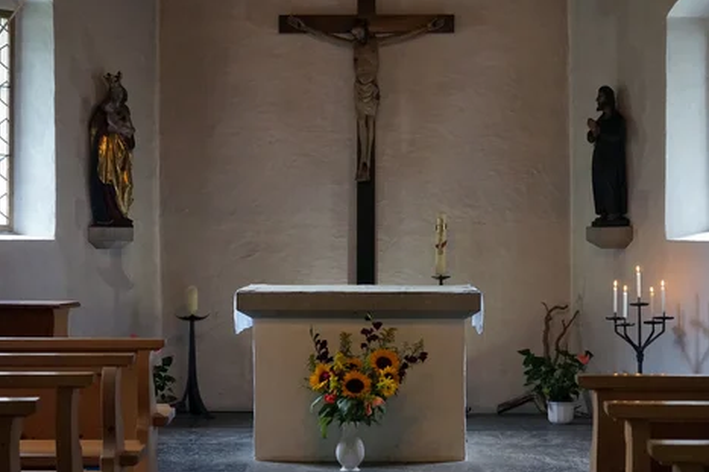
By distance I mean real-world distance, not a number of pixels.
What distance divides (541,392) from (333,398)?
117 inches

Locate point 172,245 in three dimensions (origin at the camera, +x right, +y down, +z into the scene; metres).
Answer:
(-1.42, 0.07, 9.67)

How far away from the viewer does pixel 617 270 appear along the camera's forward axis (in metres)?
8.99

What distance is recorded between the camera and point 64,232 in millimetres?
8704

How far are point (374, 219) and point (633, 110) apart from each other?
2.13 meters

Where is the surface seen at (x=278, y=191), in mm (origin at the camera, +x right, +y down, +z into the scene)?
(-591, -343, 9644)

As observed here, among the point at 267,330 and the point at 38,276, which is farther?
the point at 38,276

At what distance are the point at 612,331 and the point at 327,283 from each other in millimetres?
2202

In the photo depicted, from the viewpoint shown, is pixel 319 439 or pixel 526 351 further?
pixel 526 351

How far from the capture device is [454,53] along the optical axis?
31.5ft

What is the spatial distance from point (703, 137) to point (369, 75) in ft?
8.29

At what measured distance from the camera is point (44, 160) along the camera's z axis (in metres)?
8.69

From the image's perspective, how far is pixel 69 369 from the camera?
5.05 meters

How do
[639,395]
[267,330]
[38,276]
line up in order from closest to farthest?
[639,395]
[267,330]
[38,276]

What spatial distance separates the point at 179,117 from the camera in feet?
31.7

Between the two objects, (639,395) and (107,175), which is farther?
(107,175)

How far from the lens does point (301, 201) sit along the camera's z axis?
9.65 metres

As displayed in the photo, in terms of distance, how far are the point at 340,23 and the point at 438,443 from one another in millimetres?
3868

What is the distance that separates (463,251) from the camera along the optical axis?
954cm

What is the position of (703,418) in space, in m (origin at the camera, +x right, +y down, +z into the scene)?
(1.05, 0.55, 3.71)

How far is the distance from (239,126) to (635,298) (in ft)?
10.8

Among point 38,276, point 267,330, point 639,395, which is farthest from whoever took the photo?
point 38,276

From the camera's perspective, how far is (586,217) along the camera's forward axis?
9.33 meters
